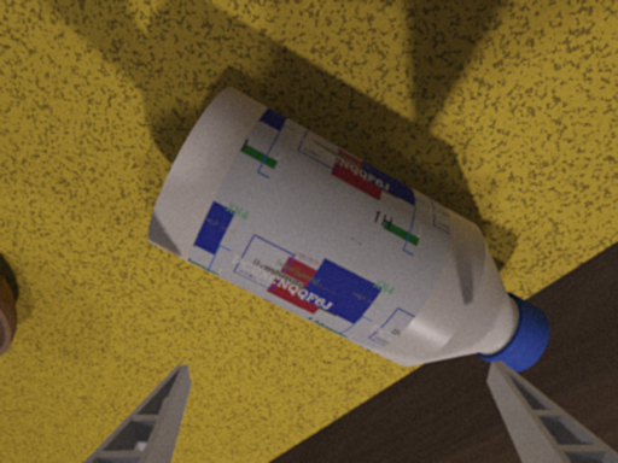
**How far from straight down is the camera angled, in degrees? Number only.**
33

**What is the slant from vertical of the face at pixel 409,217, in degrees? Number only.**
23

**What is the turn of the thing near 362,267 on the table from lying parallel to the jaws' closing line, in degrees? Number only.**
28

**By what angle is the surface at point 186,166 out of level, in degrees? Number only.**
31

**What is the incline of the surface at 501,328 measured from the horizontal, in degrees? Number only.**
44

